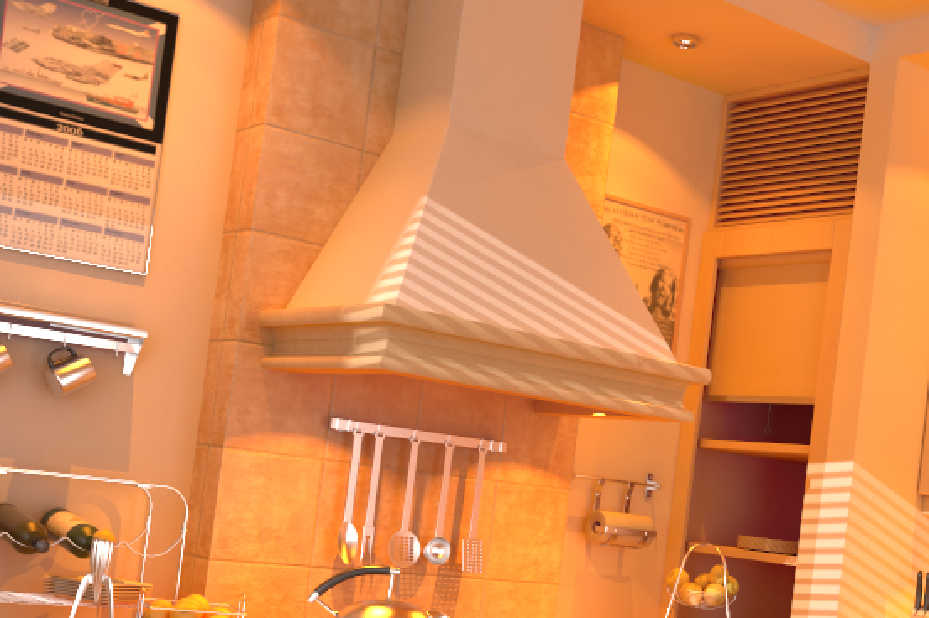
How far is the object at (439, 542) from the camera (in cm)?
371.7
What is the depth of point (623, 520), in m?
4.185
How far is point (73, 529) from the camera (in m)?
3.121
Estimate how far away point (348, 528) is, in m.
3.520
